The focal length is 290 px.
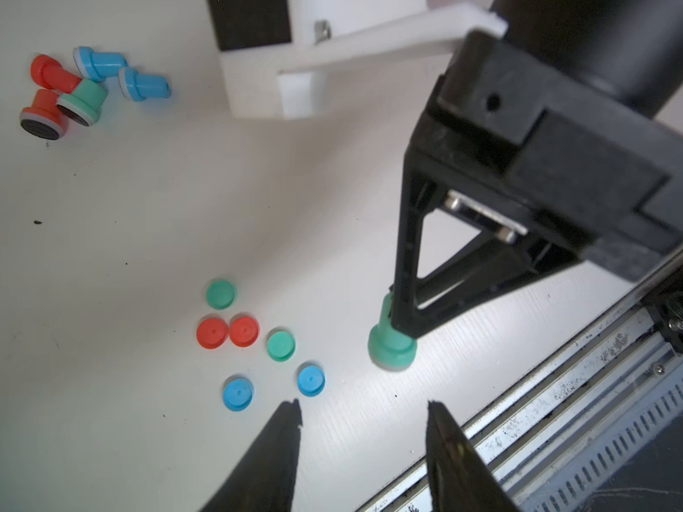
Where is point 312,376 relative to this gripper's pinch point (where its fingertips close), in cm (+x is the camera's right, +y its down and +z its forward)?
(-3.4, 5.8, 18.2)

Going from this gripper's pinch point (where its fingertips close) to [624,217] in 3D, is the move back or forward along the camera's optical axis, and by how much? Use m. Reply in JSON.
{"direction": "back", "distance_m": 0.027}

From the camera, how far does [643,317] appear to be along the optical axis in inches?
11.68

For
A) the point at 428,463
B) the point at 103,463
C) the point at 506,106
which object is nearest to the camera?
the point at 506,106

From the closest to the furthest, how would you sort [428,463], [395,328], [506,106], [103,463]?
[506,106] < [428,463] < [395,328] < [103,463]

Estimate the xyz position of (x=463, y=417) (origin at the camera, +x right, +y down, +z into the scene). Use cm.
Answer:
(12.5, 15.4, 28.2)

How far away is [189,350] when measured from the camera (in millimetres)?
277

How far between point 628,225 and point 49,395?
40.7 centimetres

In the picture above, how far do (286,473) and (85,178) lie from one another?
328mm

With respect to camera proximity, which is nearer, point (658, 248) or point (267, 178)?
point (658, 248)

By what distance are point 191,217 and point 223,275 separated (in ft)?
0.200

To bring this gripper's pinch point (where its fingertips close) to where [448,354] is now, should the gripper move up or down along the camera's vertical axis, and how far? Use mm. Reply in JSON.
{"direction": "down", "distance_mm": 45}

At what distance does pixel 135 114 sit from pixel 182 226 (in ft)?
0.371

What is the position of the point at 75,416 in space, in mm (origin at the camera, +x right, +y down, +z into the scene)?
(-233, 133, 270)

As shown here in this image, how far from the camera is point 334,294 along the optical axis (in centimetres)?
28.6

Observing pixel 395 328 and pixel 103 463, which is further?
pixel 103 463

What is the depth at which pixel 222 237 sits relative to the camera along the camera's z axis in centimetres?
28.7

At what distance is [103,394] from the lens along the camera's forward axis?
272 millimetres

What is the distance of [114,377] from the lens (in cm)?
27.4

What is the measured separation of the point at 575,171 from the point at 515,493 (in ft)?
1.130

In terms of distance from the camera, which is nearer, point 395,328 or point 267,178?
point 395,328

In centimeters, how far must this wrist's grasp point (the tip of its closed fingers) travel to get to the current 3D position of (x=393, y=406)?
21.0

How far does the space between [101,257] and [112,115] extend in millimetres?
129

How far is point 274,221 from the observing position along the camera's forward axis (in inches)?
11.40

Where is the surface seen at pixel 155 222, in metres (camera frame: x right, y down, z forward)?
(-0.175, -0.029, 0.286)

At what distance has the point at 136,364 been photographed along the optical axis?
27.5cm

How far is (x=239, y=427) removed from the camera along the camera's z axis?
0.274 meters
